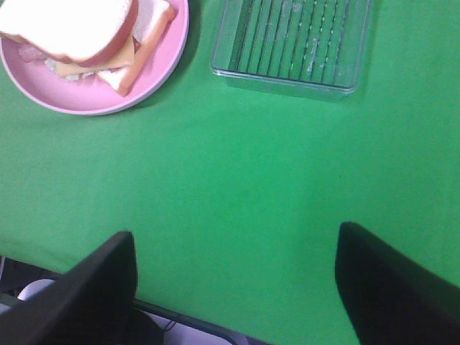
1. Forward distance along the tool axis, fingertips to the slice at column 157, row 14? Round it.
about 0.30 m
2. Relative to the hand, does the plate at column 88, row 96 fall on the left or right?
left
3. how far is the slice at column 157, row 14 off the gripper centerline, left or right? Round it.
left by 0.07 m
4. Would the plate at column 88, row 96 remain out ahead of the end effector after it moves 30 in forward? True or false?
false
